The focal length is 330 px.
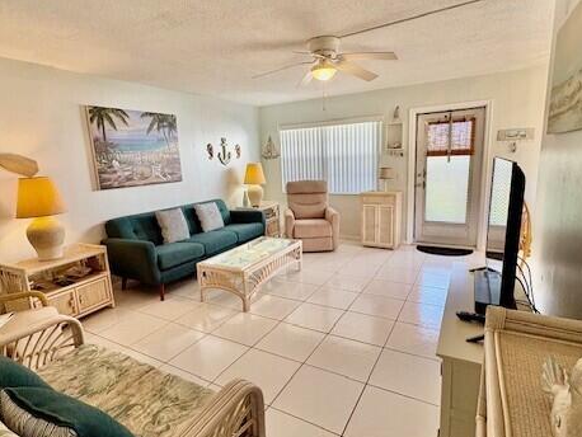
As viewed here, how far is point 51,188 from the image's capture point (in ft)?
8.73

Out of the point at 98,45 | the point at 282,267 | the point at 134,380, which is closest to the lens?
the point at 134,380

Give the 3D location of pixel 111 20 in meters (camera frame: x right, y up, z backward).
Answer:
(-1.14, 1.25, -2.08)

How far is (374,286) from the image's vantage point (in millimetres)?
3370

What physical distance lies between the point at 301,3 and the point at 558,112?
1482 millimetres

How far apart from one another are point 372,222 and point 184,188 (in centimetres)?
266

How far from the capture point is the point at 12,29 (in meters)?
2.13

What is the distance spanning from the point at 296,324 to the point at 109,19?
8.14 feet

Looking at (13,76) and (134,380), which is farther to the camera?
(13,76)

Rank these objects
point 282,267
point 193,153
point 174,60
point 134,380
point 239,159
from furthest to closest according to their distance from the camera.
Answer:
point 239,159 > point 193,153 > point 282,267 > point 174,60 > point 134,380

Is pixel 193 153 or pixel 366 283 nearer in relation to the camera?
pixel 366 283

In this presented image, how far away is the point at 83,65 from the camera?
2.96m

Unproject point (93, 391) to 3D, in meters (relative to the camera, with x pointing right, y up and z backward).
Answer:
(-0.84, -0.74, -1.37)

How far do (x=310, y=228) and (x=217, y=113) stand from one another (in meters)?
2.18

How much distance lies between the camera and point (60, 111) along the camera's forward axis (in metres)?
3.06

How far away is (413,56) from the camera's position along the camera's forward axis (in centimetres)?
319

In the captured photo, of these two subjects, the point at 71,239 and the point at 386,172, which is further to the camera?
the point at 386,172

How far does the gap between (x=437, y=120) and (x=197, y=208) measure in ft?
11.2

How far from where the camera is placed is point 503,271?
136cm

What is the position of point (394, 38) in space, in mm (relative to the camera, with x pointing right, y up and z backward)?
(819, 1426, -2680)

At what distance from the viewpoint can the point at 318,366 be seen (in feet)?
6.94

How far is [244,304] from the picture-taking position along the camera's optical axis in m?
2.89

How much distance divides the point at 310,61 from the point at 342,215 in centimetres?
275
